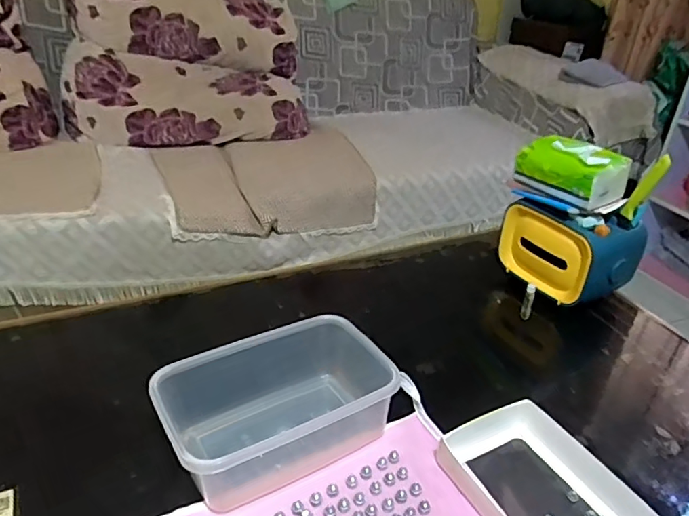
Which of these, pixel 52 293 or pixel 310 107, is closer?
pixel 52 293

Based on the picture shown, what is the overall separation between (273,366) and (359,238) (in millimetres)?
919

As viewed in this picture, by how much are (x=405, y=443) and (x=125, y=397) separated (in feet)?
1.145

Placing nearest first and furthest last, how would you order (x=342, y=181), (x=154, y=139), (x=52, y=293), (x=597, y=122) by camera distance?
(x=52, y=293) < (x=342, y=181) < (x=154, y=139) < (x=597, y=122)

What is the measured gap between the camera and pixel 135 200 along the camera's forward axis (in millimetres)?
1291

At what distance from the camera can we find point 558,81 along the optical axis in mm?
2096

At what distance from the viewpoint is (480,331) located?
98.5 cm

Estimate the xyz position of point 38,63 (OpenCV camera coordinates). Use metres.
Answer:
(-0.909, -0.574, 1.726)

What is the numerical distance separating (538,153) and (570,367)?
349mm

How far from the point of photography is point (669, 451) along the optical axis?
584 millimetres

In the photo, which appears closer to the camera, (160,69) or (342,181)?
(342,181)

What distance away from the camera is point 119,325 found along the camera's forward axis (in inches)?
27.91

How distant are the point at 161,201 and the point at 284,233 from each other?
0.301 metres

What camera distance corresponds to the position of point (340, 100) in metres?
2.200

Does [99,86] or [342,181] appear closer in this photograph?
[342,181]

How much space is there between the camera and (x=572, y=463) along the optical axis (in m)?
0.545

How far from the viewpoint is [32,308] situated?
4.275 feet

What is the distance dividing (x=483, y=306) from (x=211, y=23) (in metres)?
1.301

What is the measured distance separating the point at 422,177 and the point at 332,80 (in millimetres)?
791

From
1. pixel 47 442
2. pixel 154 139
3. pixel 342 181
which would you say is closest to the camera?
pixel 47 442

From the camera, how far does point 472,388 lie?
1039 mm

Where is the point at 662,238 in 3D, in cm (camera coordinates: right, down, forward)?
(142.6, -8.8, 227.1)

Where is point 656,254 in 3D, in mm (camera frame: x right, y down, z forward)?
(1452, -16, 2353)
